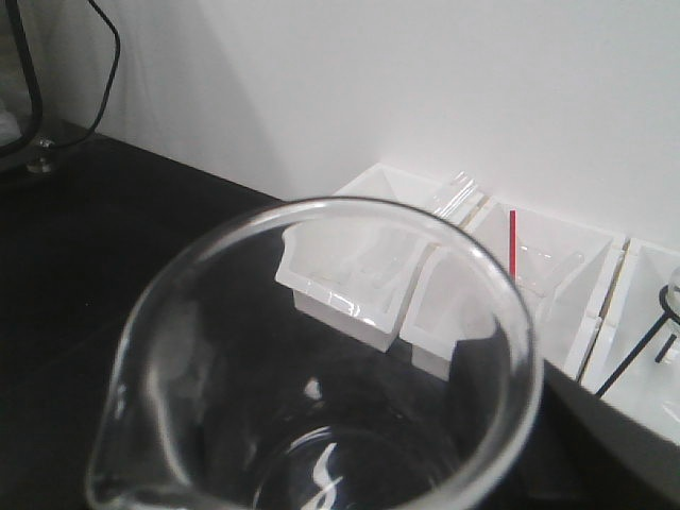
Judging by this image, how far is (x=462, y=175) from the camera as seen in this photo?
0.676 meters

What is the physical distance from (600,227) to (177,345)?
1.995 ft

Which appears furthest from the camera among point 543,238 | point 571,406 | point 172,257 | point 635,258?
point 172,257

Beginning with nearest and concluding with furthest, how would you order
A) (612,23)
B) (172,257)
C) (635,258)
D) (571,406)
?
(571,406), (612,23), (635,258), (172,257)

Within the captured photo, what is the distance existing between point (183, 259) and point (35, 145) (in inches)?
35.57

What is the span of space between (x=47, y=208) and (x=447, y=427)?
836 millimetres

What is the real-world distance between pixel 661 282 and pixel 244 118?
1.994 ft

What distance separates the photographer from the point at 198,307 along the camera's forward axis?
112 millimetres

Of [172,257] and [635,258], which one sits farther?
[172,257]

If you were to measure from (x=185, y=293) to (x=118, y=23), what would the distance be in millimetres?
929

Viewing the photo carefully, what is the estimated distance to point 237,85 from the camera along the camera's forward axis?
0.809 m

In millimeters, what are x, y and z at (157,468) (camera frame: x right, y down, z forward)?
(-33, 41, 95)

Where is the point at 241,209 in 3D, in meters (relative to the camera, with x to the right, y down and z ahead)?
(-0.157, -0.047, 0.845)

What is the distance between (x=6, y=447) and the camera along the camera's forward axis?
1.533ft

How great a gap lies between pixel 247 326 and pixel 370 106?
2.020 ft

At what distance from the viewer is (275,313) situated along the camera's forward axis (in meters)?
0.131

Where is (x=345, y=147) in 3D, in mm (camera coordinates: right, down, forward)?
(9, -132, 752)

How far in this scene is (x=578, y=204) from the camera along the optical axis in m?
0.615

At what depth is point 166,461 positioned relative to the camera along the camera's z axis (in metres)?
0.097

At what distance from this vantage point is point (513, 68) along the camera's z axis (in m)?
0.586

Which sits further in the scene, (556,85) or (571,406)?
(556,85)

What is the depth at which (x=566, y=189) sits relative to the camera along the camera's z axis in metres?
0.615

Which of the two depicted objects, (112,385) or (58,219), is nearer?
(112,385)
